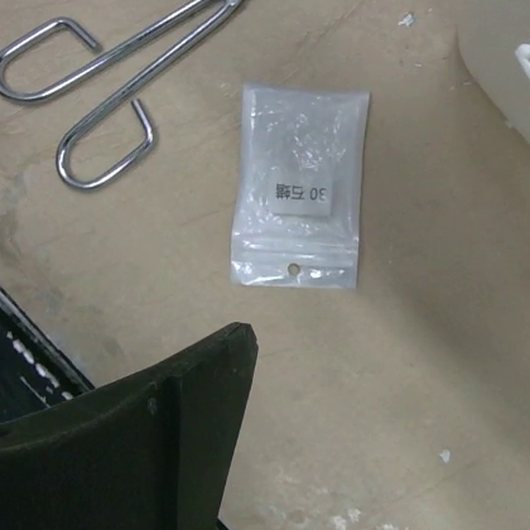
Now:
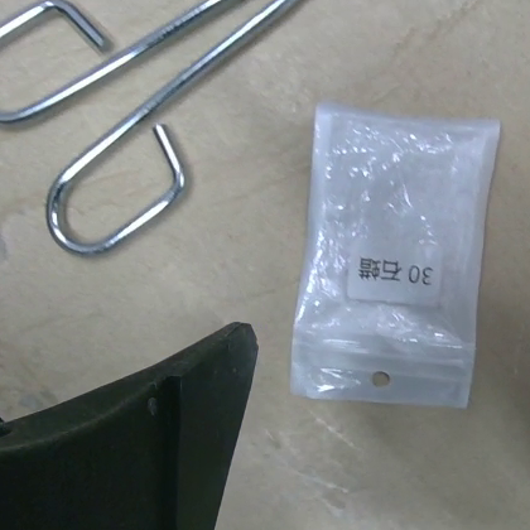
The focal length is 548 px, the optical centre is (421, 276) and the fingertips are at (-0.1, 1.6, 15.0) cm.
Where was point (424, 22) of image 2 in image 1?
[316, 27]
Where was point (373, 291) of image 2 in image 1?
[286, 207]
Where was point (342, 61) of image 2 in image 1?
[261, 54]
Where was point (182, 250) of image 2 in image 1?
[152, 185]
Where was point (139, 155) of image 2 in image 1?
[121, 121]
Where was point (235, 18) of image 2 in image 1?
[186, 28]
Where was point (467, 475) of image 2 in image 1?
[358, 336]
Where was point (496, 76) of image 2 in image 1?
[366, 61]
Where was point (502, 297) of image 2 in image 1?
[377, 210]
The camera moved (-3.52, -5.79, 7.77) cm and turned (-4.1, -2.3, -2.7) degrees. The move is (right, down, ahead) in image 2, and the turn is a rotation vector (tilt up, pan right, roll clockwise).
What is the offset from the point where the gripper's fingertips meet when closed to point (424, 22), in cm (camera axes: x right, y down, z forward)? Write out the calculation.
Same point in image 1: (316, 27)
Lens distortion: small
Without the rotation = (316, 27) rotated by (4.1, 2.3, 2.7) degrees = (348, -25)
Disparity in x = 348 − 424 = -76 px
Pixels from centre = 348 − 421 = -73 px
Depth = (focal length × move right − pixels from centre × move ahead) ÷ disparity = (548 × (-3.52) − (-73) × 7.77) ÷ (-76) = (-1928.96 − (-567.21)) ÷ (-76) = -1361.75 ÷ (-76) = 17.9 cm
Right of the camera = (x − centre x) × depth ÷ focal length = (424 − 421) × 17.9 ÷ 548 = 0.1 cm
Down from the camera = (y − centre y) × depth ÷ focal length = (22 − 276) × 17.9 ÷ 548 = -8.3 cm
From the fingertips = (right, down, depth) − fingertips = (0.1, -8.3, 17.9) − (-0.1, 1.6, 15.0) = (0.2, -9.9, 2.9) cm
Between the fingers? no
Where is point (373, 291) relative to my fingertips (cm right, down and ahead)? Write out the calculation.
Same point in image 1: (286, 207)
Lens distortion: small
Without the rotation = (286, 207) rotated by (4.1, 2.3, 2.7) degrees = (312, 162)
Disparity in y = 162 − 291 = -129 px
Pixels from centre = 162 − 276 = -114 px
Depth = (focal length × move down − pixels from centre × move ahead) ÷ disparity = (548 × (-5.79) − (-114) × 7.77) ÷ (-129) = (-3172.92 − (-885.78)) ÷ (-129) = -2287.14 ÷ (-129) = 17.7 cm
Right of the camera = (x − centre x) × depth ÷ focal length = (373 − 421) × 17.7 ÷ 548 = -1.6 cm
Down from the camera = (y − centre y) × depth ÷ focal length = (291 − 276) × 17.7 ÷ 548 = 0.5 cm
From the fingertips = (right, down, depth) − fingertips = (-1.6, 0.5, 17.7) − (-0.1, 1.6, 15.0) = (-1.5, -1.1, 2.7) cm
Between the fingers? no
